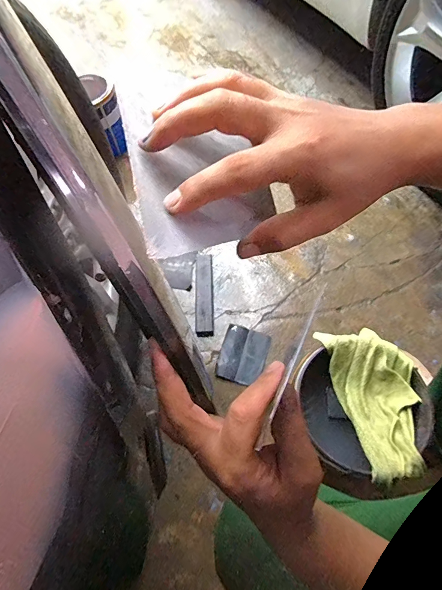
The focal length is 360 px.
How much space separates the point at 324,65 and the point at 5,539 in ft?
5.440

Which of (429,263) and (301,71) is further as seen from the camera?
(301,71)

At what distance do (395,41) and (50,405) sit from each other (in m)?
1.254

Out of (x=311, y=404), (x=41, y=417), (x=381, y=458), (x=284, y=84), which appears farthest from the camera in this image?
(x=284, y=84)

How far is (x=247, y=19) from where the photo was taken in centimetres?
156.1

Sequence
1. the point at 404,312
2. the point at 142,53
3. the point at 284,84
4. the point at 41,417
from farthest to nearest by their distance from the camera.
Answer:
the point at 142,53
the point at 284,84
the point at 404,312
the point at 41,417

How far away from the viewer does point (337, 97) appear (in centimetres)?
134.2

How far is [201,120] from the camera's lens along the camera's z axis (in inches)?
7.98

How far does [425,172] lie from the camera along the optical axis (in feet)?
0.840

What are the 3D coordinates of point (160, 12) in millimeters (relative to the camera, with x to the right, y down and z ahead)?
(-281, -1317, 1664)

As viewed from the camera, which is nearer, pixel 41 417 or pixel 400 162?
pixel 41 417

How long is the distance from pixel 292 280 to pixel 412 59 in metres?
0.687

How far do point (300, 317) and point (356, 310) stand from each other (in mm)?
146

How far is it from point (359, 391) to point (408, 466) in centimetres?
13.5

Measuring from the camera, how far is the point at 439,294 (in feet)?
3.113

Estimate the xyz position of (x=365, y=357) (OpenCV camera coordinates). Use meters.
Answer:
(0.261, 0.113, 0.644)

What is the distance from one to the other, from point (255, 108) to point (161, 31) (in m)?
1.735

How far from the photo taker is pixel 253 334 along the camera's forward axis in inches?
35.87

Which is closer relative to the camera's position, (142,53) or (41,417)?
(41,417)

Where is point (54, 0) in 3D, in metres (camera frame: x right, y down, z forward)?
(-0.781, -1.380, 1.673)

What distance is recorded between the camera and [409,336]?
0.905 meters

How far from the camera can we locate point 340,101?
1309 millimetres

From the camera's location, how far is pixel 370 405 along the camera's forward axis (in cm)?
63.6
